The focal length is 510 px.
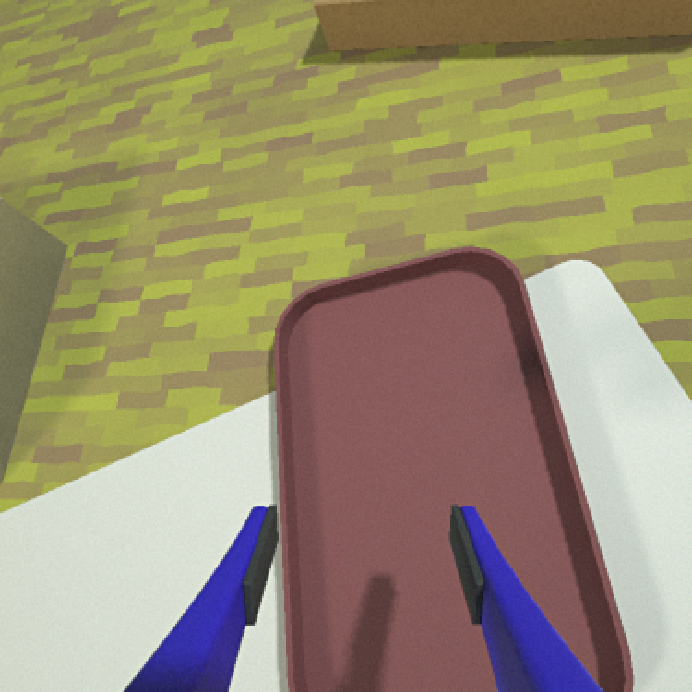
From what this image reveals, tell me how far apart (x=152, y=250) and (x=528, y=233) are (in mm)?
186

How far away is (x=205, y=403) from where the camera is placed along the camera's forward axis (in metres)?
0.220

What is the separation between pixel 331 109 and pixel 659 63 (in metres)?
0.152

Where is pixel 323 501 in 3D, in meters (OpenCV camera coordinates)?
(-0.008, 0.056, 0.182)

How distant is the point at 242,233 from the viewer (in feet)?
0.832

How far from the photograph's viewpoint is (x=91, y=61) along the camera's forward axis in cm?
36.4

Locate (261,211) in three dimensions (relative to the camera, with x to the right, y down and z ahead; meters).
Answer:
(-0.041, -0.066, 0.256)

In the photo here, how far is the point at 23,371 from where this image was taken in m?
0.256

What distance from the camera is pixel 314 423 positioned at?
196 millimetres

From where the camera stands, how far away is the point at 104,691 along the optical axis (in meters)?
0.183

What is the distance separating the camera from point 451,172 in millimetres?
228

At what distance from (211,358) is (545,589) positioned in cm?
16.0

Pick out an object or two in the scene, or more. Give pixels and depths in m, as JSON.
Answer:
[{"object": "tray", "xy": [377, 491], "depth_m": 0.177}]

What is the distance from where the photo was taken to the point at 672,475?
15.2 centimetres
